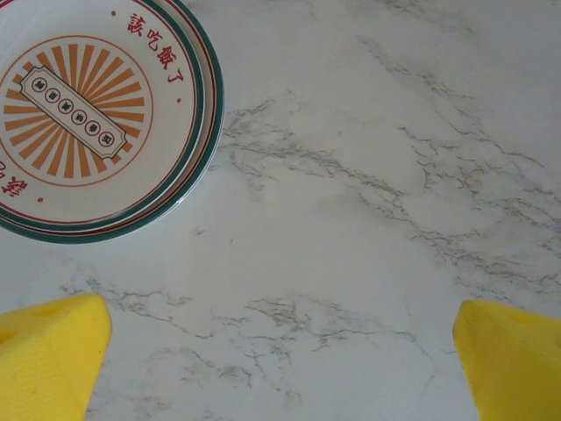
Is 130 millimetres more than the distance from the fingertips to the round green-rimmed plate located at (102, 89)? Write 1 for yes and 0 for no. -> 0
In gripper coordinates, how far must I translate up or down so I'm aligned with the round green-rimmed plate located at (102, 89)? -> up 26 millimetres
